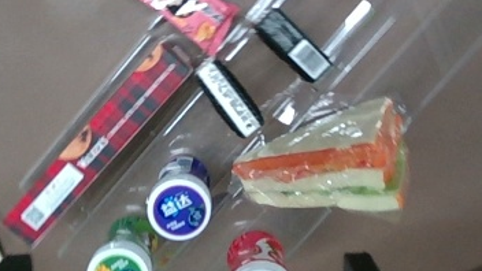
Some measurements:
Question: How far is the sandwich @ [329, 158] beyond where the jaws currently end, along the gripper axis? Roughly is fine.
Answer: approx. 23 centimetres

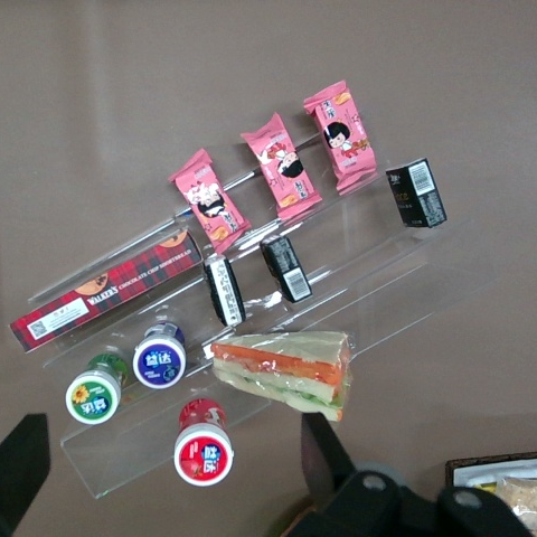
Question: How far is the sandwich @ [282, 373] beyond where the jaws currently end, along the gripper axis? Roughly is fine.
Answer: approx. 24 centimetres

